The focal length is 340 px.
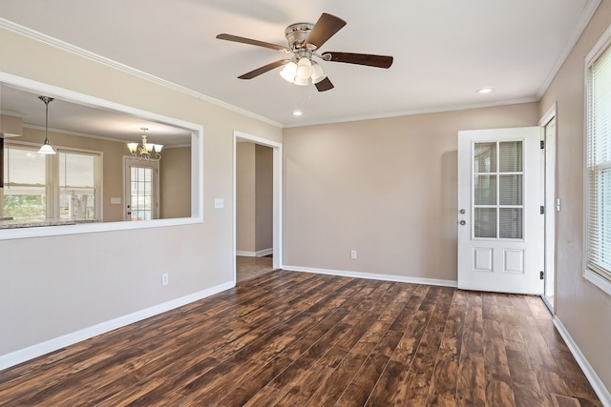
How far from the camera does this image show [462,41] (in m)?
2.71

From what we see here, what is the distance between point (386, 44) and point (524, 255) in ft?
10.3

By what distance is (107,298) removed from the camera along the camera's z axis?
3129 millimetres

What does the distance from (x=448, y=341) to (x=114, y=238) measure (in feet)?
10.3

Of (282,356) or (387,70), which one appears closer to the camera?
(282,356)

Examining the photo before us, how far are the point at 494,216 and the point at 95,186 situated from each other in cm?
701

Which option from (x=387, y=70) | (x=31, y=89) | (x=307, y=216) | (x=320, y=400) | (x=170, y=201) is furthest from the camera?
(x=170, y=201)

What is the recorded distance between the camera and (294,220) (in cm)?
574

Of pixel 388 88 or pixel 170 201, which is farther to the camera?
pixel 170 201

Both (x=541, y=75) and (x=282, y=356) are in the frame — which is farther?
(x=541, y=75)

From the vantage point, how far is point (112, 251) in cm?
317

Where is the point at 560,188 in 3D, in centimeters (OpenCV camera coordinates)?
(228, -14, 304)

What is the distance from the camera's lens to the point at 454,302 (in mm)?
3924

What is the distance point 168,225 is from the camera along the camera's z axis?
12.3 feet

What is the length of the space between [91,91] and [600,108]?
3.87m

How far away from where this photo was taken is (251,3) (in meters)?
2.18

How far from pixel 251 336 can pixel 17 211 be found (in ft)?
16.9

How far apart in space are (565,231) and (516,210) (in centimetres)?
144

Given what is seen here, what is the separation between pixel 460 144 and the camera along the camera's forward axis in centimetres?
443

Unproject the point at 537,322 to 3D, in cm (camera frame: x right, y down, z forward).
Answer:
(223, 115, 327)

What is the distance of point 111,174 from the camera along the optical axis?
701 centimetres

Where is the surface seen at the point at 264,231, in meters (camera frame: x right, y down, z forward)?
(-0.87, 0.60, 7.31)

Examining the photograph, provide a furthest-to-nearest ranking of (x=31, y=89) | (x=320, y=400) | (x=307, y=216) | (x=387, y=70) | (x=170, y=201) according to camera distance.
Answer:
(x=170, y=201) > (x=307, y=216) > (x=387, y=70) > (x=31, y=89) > (x=320, y=400)
